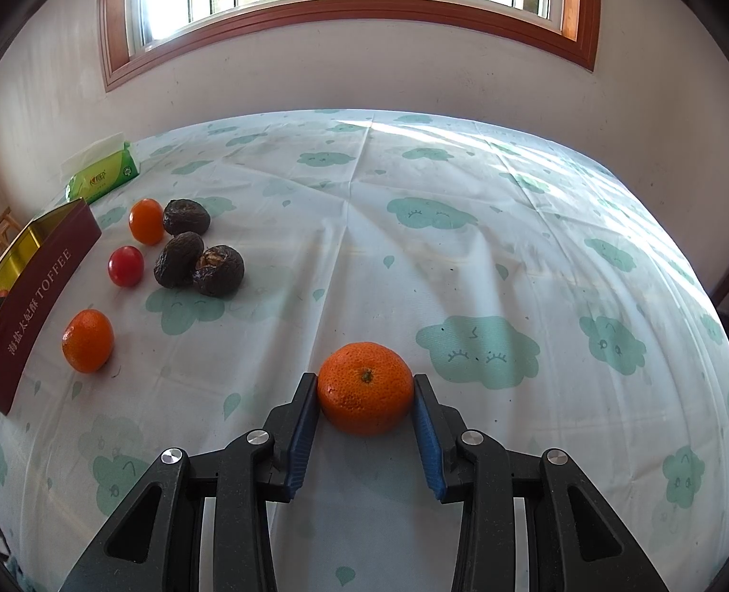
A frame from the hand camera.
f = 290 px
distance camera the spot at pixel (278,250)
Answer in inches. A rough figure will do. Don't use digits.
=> seven inches
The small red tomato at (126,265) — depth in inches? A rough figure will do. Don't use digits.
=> six inches
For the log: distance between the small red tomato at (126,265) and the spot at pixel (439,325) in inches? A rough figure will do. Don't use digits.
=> eight inches
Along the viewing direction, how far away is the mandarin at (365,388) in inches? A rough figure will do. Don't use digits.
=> four inches
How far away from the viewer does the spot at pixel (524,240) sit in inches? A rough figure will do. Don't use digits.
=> eight inches
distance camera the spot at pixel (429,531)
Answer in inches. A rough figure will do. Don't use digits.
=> three inches
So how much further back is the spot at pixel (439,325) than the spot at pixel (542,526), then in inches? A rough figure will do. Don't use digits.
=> four inches
